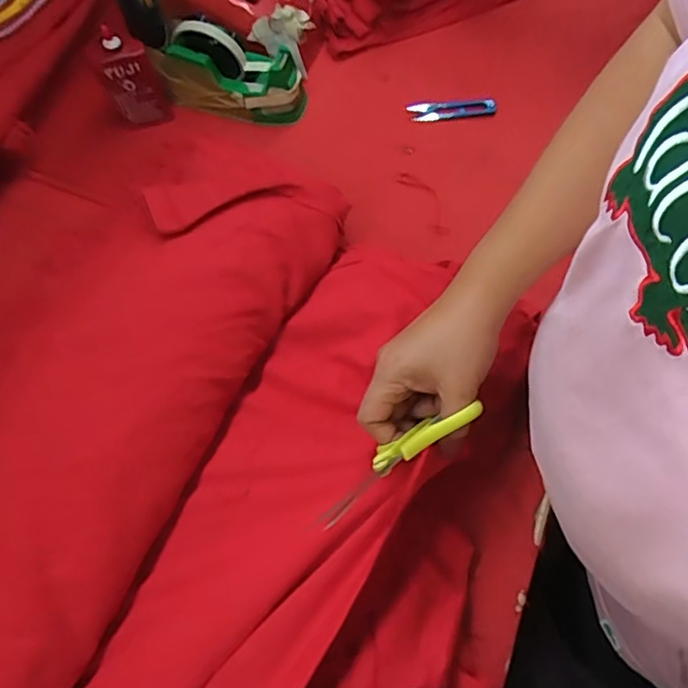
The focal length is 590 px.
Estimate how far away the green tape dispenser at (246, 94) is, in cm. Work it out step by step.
Opposite edges: (146, 52), (303, 80)
Actual size ≈ 18.2 cm
Size in the image = √((303 - 146)² + (80 - 52)²) = 159 px
Depth = focal length · actual size / size in the image = 590 · 18.2 / 159 = 67.5 cm
